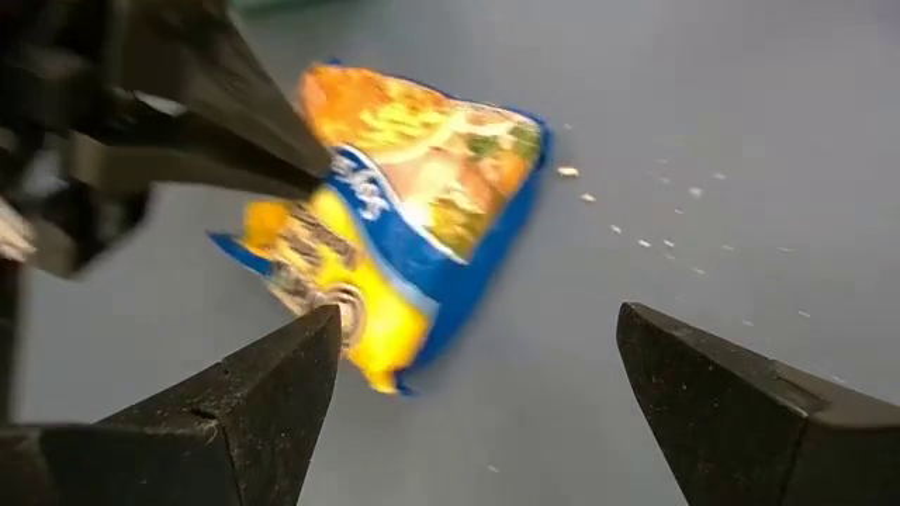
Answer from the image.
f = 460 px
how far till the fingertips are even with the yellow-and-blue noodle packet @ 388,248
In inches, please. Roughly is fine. 2 in
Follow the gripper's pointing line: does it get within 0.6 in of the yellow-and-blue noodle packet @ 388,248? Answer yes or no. no
